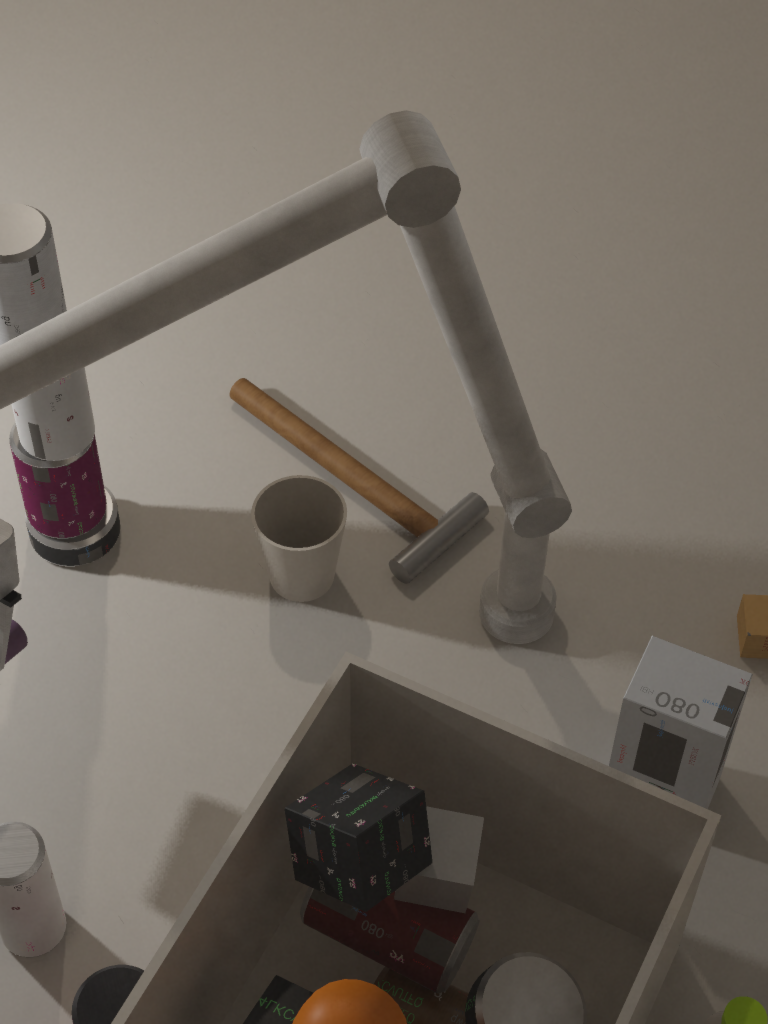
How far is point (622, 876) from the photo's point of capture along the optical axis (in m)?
1.399

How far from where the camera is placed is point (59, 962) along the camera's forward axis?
1.444 metres

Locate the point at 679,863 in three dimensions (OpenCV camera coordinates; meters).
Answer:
(0.219, 0.260, 1.344)

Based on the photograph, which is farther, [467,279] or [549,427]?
[549,427]

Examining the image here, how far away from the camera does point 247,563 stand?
1.688 meters

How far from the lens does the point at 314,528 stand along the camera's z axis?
65.75 inches

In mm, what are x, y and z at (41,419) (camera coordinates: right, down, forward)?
(-288, -78, 1525)

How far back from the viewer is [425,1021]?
1344 mm

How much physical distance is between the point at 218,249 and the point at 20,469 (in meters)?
0.458

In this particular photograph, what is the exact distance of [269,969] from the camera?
1.439 metres

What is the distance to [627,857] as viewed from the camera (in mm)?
1374

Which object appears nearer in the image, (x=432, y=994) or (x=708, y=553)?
(x=432, y=994)

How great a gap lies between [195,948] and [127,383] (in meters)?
0.715

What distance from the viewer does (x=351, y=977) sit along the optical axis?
1436 mm

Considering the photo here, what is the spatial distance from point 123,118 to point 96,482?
61.4cm

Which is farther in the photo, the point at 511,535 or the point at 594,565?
the point at 594,565

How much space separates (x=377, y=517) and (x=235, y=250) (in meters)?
0.554
